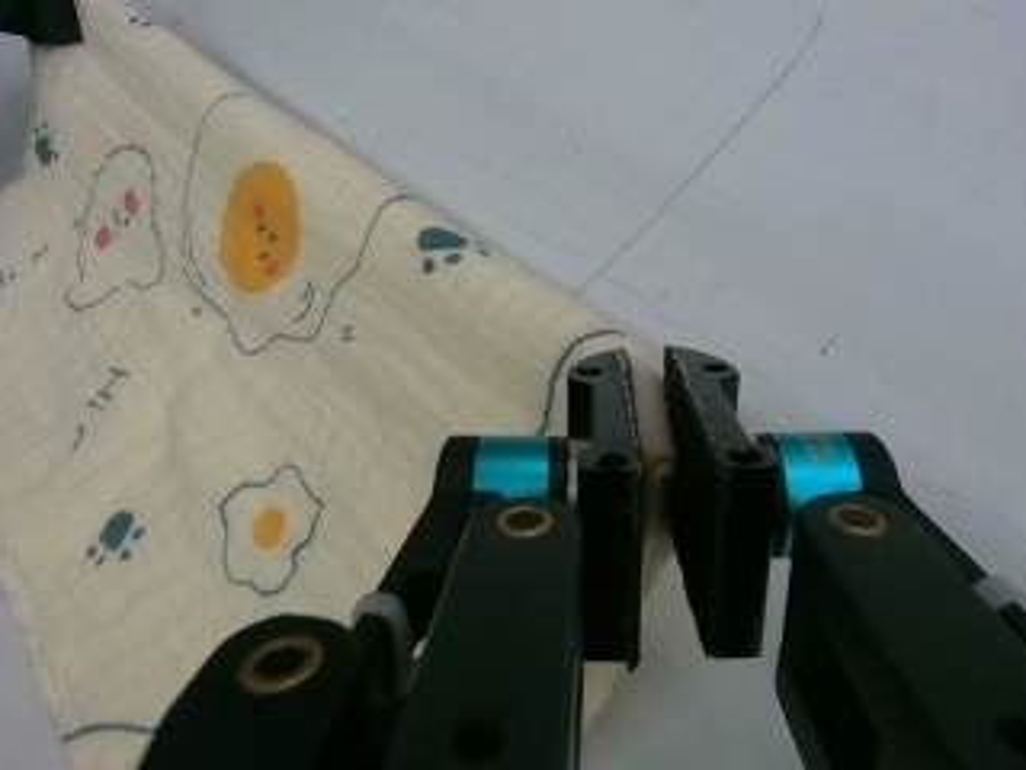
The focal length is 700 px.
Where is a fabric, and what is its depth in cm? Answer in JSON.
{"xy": [222, 332], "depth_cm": 20.0}
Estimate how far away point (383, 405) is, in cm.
16.5
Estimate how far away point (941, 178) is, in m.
0.151
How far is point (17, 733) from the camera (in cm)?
16.1
